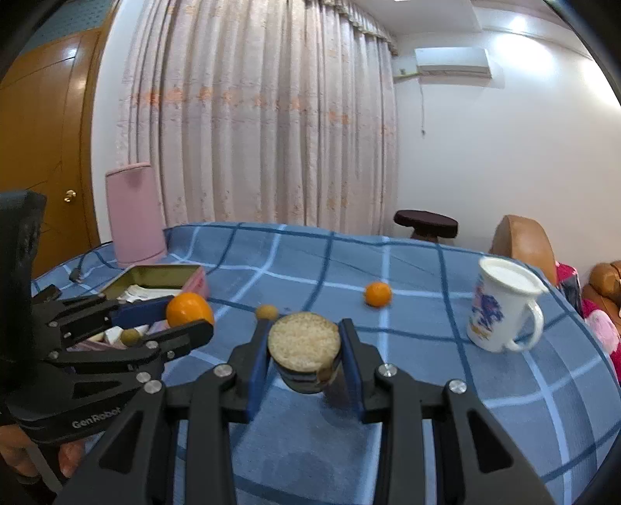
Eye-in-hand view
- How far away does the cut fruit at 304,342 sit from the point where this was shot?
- 10.4 cm
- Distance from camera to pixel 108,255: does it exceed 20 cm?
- yes
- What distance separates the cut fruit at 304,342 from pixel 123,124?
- 119.0 cm
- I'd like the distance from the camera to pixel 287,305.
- 33.0 cm
